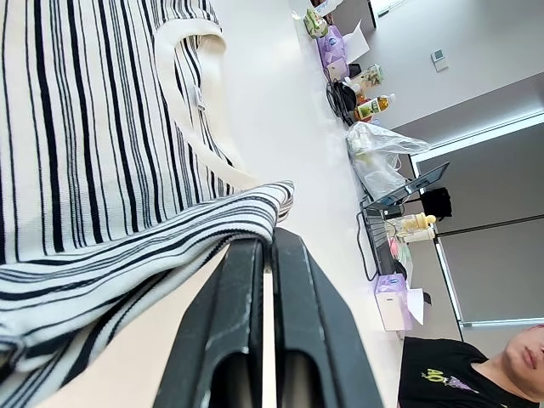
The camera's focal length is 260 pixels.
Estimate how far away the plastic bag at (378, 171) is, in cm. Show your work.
Real size ≈ 18.9 cm
Opposite edges: (371, 193), (391, 131)
Size in pixels = √((391 − 371)² + (193 − 131)²) = 65 px
Depth = focal length × real size ÷ size in pixels = 260 × 18.9 ÷ 65 = 75.6 cm
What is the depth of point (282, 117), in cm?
39.2
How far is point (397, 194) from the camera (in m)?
0.755
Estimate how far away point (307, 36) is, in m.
0.668
